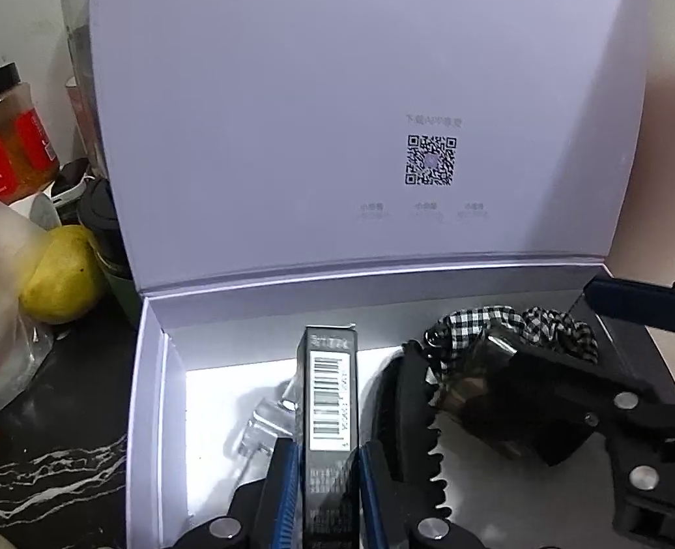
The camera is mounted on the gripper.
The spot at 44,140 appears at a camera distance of twenty-three centimetres.
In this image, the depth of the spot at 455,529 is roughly seven centimetres.
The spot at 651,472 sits six centimetres from the camera.
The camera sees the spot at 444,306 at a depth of eighteen centimetres.
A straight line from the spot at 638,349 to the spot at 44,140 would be forty centimetres long.
